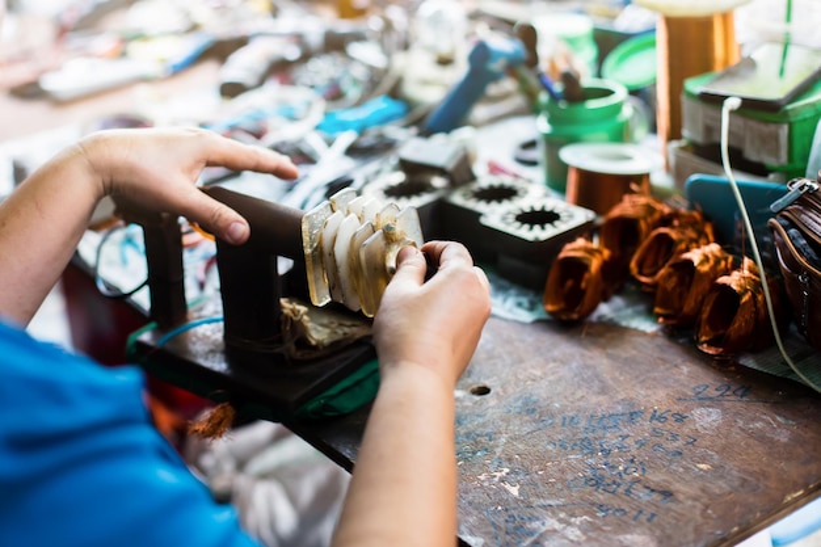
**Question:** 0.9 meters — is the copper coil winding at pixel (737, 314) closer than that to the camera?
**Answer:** No

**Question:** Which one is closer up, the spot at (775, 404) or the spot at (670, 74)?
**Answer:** spot at (775, 404)

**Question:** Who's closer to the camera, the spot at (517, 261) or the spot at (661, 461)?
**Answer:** spot at (661, 461)

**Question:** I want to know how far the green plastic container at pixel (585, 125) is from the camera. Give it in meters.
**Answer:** 1.58

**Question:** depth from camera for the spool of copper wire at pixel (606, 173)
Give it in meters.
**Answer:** 1.46

